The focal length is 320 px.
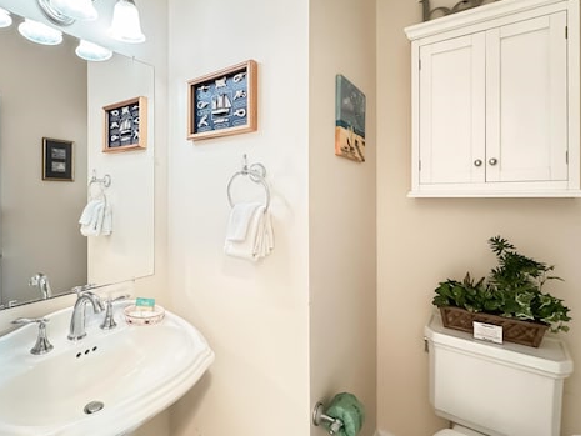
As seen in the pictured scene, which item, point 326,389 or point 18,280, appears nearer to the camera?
point 18,280

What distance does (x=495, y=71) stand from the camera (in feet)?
4.40

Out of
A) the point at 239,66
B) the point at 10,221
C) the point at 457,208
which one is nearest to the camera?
the point at 10,221

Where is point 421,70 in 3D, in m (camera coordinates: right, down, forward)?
(0.55, -0.63, 1.45)

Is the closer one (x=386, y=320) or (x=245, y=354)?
(x=245, y=354)

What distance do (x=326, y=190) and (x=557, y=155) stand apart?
32.3 inches

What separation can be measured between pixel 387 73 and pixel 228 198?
1.13m

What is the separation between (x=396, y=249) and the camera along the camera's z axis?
1.75 metres

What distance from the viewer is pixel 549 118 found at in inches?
49.6

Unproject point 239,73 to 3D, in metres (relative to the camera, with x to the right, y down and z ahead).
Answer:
(-0.20, -0.53, 1.17)

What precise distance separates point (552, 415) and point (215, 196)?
1.44 m

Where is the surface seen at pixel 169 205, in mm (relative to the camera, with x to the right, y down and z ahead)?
(-572, -58, 1433)

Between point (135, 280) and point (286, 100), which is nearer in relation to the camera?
point (286, 100)

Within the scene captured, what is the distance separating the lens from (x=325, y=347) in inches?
46.8

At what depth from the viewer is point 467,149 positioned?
4.57 ft

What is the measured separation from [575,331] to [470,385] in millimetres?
485

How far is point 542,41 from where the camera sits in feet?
4.17

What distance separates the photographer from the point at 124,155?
126 centimetres

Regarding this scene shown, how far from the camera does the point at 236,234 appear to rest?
1.06m

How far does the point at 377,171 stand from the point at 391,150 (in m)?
0.13

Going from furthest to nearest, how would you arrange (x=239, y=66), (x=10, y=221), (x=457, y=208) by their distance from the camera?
(x=457, y=208), (x=239, y=66), (x=10, y=221)

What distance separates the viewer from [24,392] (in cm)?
81

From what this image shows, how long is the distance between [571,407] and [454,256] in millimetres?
712
